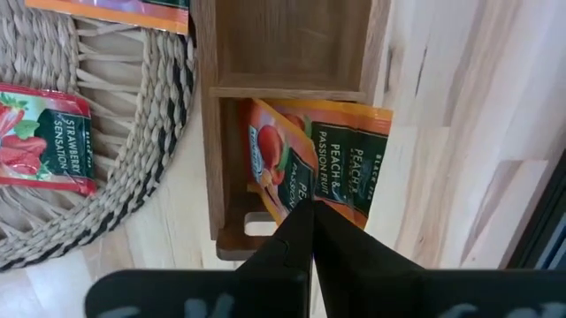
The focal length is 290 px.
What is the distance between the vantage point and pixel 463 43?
0.572ft

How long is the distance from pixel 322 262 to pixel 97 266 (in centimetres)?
21.0

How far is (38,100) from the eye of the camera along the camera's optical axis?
0.515ft

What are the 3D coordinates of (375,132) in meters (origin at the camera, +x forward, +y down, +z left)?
(0.129, -0.013, -0.041)

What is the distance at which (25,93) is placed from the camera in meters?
0.155

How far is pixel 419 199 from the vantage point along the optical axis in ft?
0.727

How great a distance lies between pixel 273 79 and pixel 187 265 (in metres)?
0.165

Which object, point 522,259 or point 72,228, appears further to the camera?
point 522,259

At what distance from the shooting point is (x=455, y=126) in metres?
0.198

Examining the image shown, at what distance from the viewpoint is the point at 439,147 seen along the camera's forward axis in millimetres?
204

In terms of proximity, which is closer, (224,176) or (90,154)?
(224,176)

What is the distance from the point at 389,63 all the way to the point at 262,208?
4.61 inches

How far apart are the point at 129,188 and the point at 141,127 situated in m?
0.045

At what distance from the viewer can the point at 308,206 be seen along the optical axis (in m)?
0.099

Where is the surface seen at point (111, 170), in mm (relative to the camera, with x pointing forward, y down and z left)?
(182, 6, 110)

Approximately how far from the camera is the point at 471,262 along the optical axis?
258 millimetres

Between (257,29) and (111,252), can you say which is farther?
(111,252)

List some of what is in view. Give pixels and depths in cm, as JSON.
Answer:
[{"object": "desk", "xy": [460, 115], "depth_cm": 19.5}, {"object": "wooden tray", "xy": [212, 132], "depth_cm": 13.4}, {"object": "peach tea sachet", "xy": [332, 168], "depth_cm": 14.1}]
